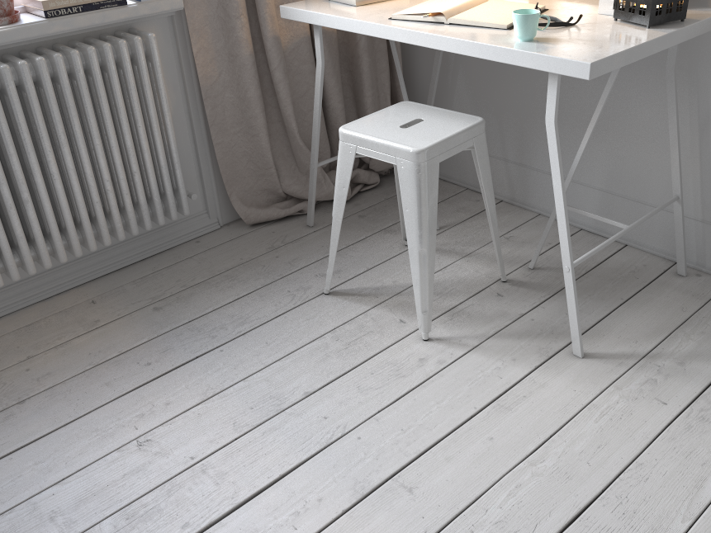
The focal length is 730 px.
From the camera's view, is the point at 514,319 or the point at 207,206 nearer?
the point at 514,319

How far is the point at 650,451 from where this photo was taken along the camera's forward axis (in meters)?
1.61

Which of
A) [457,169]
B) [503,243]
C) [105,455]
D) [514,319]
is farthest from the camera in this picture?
[457,169]

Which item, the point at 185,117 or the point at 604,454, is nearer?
the point at 604,454

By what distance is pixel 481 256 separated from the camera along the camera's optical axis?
7.90 ft

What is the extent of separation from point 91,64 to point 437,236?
122 cm

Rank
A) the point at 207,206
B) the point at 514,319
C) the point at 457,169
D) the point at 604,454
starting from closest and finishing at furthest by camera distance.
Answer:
the point at 604,454, the point at 514,319, the point at 207,206, the point at 457,169

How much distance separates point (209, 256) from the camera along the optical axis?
8.27 ft

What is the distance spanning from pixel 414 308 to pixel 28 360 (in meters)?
1.10

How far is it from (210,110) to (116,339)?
83 centimetres

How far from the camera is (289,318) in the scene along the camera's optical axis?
2.16 metres

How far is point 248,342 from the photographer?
2.07m

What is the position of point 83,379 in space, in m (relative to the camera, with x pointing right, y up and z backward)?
(-0.72, -0.30, -1.97)

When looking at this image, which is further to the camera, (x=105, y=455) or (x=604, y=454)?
(x=105, y=455)

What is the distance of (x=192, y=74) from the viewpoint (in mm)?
2433

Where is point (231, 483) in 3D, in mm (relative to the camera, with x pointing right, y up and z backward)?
(-271, -477, -1610)

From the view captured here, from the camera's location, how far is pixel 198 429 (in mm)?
1771

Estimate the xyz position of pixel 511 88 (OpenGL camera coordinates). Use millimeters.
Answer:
(546, 622, -2551)

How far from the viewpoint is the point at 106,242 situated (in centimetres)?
231

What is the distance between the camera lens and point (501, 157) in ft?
8.87

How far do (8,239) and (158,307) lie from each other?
476 millimetres

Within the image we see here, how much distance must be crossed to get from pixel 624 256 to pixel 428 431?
104 cm

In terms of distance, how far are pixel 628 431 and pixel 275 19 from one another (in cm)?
164
